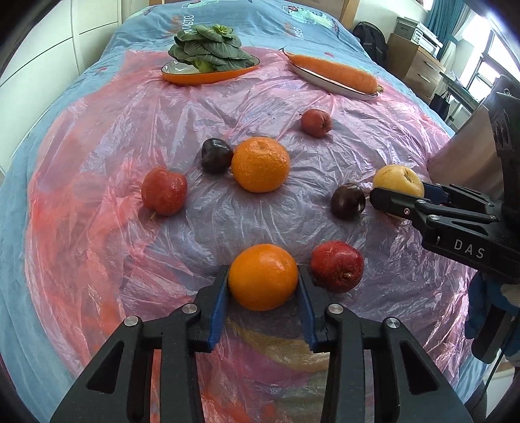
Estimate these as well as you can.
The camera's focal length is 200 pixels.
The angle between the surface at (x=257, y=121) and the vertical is 90°.
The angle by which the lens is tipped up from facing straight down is 29°.
